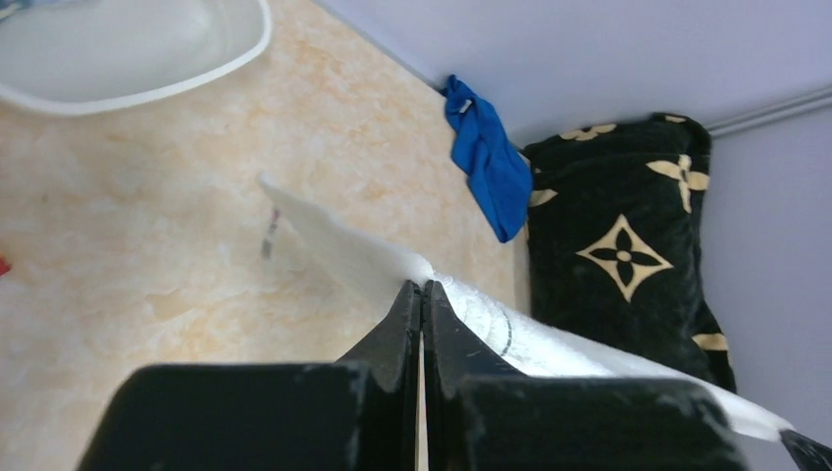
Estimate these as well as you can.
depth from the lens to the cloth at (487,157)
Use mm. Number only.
836
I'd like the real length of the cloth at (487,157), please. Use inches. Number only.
13
